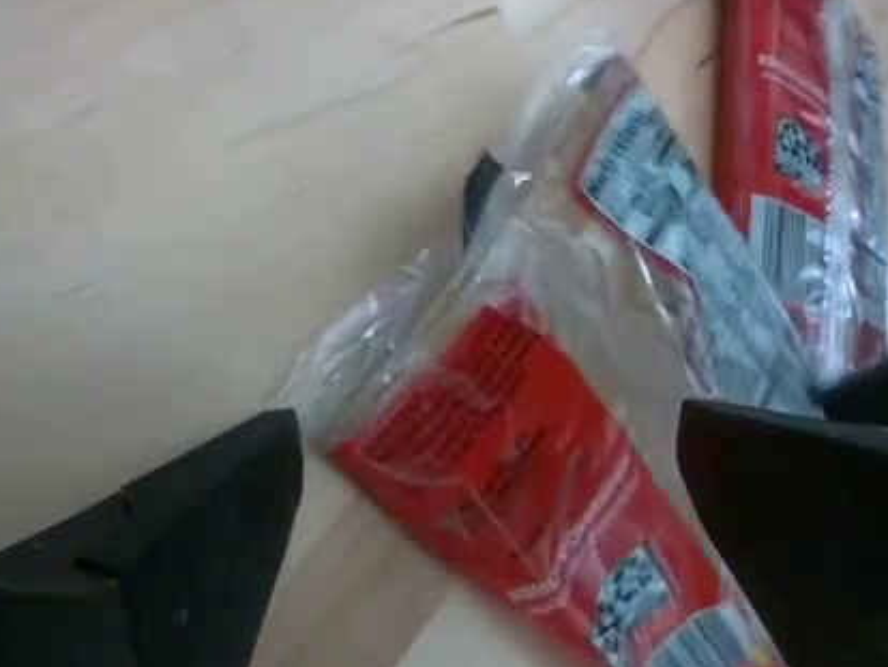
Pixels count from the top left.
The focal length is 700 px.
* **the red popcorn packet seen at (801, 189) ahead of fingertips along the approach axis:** 8 cm.
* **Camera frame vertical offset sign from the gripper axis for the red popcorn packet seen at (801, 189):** Up.
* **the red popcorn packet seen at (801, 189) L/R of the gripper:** Right.
